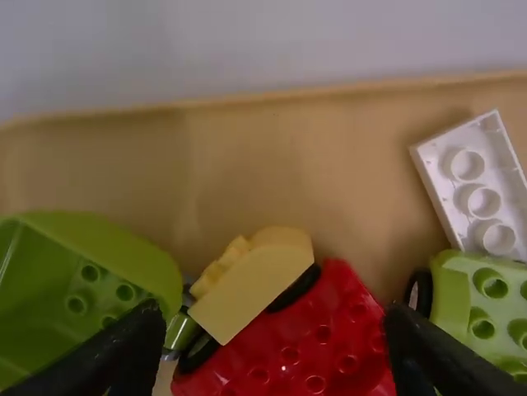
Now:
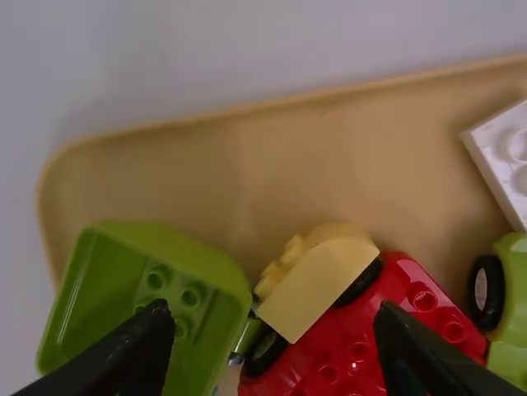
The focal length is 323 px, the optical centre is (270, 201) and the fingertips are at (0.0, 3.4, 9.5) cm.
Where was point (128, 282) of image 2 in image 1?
[60, 276]
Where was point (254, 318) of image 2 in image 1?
[188, 316]
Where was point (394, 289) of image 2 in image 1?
[329, 297]
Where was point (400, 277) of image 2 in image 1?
[336, 285]
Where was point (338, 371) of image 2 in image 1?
[268, 373]
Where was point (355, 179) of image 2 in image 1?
[303, 183]
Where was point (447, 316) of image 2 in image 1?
[375, 327]
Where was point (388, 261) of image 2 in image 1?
[327, 269]
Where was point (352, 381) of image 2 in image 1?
[283, 383]
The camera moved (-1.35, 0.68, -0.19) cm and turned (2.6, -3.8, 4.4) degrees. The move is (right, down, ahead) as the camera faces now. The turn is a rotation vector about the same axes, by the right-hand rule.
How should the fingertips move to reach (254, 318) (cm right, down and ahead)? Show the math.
Match in image 1: (188, 316)
Lens distortion: small
Corrected for the turn = (188, 316) rotated by (-2.6, 3.8, -4.4) degrees = (219, 336)
Parallax in x = 219 - 254 = -35 px
Pixels from centre = 219 - 270 = -51 px
Depth = (focal length * move right - pixels from centre * move ahead) / parallax = (323 * (-1.35) - (-51) * (-0.19)) / (-35) = (-436.05 - 9.69) / (-35) = -445.74 / (-35) = 12.7 cm
Right of the camera = (x - centre x) * depth / focal length = (254 - 270) * 12.7 / 323 = -0.6 cm
Down from the camera = (y - centre y) * depth / focal length = (318 - 201) * 12.7 / 323 = 4.6 cm
Offset = (right, down, depth) - fingertips = (-0.6, 4.6, 12.7) - (0.0, 3.4, 9.5) = (-0.6, 1.2, 3.2) cm
If I closed now, would that point be between the fingertips? no
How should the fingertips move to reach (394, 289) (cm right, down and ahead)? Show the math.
Match in image 1: (329, 297)
Lens distortion: small
Corrected for the turn = (329, 297) rotated by (-2.6, 3.8, -4.4) degrees = (360, 309)
Parallax in x = 360 - 394 = -34 px
Pixels from centre = 360 - 270 = 90 px
Depth = (focal length * move right - pixels from centre * move ahead) / parallax = (323 * (-1.35) - 90 * (-0.19)) / (-34) = (-436.05 - (-17.1)) / (-34) = -418.95 / (-34) = 12.3 cm
Right of the camera = (x - centre x) * depth / focal length = (394 - 270) * 12.3 / 323 = 4.7 cm
Down from the camera = (y - centre y) * depth / focal length = (289 - 201) * 12.3 / 323 = 3.4 cm
Offset = (right, down, depth) - fingertips = (4.7, 3.4, 12.3) - (0.0, 3.4, 9.5) = (4.7, 0.0, 2.8) cm
If I closed now, would that point be between the fingertips? no
